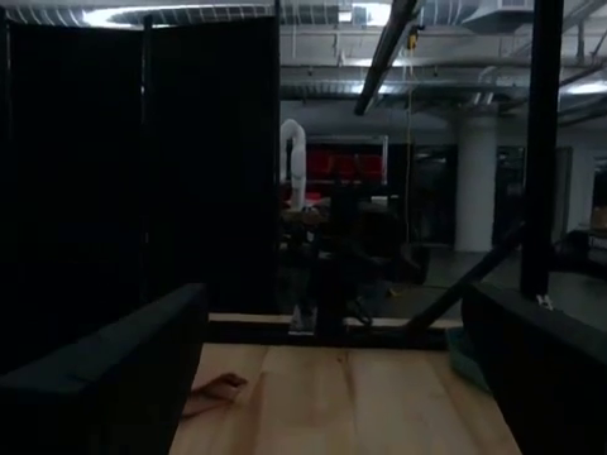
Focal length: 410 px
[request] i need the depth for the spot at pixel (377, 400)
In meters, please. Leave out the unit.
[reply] 0.56
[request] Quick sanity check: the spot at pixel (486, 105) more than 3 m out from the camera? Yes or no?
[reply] Yes
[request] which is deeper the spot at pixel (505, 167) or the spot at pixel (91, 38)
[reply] spot at pixel (505, 167)
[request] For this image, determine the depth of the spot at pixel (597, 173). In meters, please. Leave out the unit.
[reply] 4.99
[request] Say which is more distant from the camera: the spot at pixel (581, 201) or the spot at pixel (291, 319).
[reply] spot at pixel (581, 201)
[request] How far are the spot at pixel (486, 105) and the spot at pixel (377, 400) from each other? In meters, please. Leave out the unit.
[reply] 5.65
